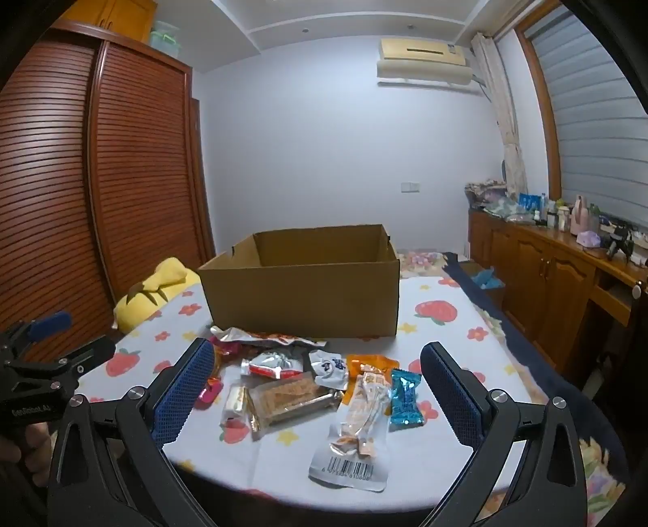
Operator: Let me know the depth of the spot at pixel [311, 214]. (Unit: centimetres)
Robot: About 226.0 cm.
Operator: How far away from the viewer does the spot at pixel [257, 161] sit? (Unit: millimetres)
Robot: Maybe 2152 mm.
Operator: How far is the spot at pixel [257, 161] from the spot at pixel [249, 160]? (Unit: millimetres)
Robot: Straight line: 81 mm.
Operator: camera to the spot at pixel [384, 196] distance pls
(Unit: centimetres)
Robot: I'd say 210.4 cm.
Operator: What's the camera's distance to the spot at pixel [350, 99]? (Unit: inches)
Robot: 72.3 in.
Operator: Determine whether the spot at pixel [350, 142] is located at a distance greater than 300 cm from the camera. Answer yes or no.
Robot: no
